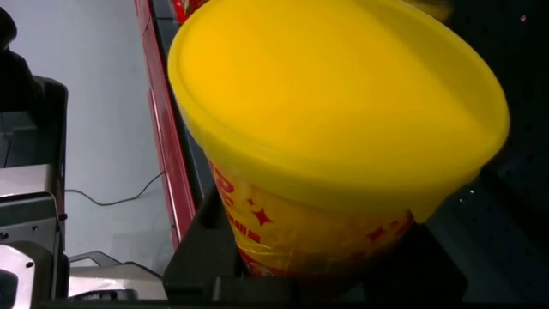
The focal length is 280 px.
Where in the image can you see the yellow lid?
(334, 102)

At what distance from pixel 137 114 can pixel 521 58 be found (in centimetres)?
144.1

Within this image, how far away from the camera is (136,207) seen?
1.147 metres

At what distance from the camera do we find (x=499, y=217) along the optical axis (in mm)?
283

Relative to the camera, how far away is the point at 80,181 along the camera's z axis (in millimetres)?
1184

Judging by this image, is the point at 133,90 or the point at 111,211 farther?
the point at 133,90

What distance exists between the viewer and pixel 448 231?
306 millimetres

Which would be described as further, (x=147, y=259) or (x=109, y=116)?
(x=109, y=116)

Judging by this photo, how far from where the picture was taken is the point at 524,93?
0.258 meters

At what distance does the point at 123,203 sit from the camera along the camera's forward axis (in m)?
1.151

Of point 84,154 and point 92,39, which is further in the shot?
point 92,39

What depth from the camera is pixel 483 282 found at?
27.7 centimetres

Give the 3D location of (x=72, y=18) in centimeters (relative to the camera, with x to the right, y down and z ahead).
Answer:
(-121.4, -82.5, 169.9)

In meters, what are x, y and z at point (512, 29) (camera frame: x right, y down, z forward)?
(0.217, -0.115, 0.258)

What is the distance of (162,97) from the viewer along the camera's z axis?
36.1 centimetres

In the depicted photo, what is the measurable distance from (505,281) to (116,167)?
1.320 metres

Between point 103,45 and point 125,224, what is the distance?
109.9 cm

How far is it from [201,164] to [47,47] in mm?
1812
